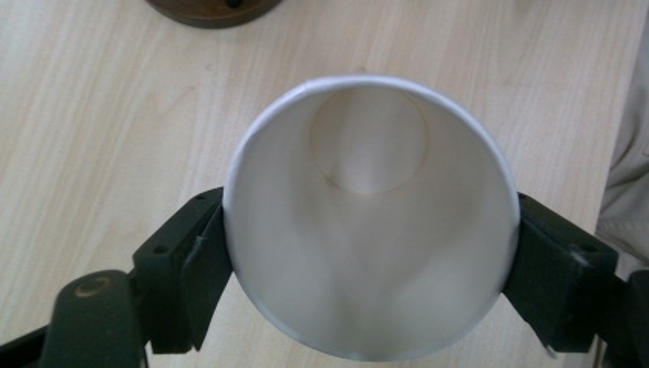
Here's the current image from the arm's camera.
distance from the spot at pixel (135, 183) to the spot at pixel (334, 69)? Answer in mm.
126 mm
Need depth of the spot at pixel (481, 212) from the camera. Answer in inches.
3.5 in
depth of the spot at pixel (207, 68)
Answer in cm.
18.4 cm
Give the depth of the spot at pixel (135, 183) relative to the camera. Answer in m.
0.180 m
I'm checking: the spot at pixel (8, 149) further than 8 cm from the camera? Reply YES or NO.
YES
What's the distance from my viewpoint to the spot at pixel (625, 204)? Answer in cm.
27.2 cm
